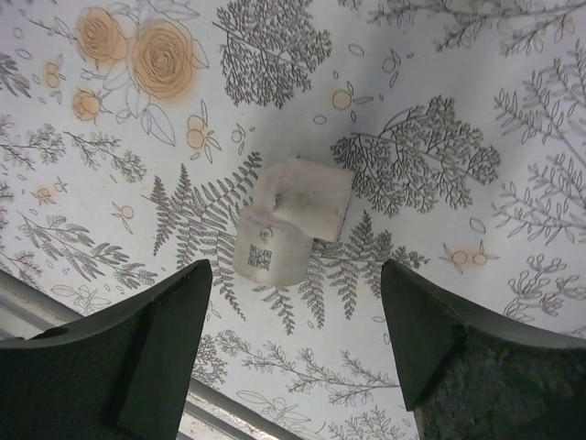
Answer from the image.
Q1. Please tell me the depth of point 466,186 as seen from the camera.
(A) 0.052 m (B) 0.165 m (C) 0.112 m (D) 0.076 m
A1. B

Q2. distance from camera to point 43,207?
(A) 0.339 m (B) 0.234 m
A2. B

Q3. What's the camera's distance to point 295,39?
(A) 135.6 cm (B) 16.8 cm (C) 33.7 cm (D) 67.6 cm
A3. B

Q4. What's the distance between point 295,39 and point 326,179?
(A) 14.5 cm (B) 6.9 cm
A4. B

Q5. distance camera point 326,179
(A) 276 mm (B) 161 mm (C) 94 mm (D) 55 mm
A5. B

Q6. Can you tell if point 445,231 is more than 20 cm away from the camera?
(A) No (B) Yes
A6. A

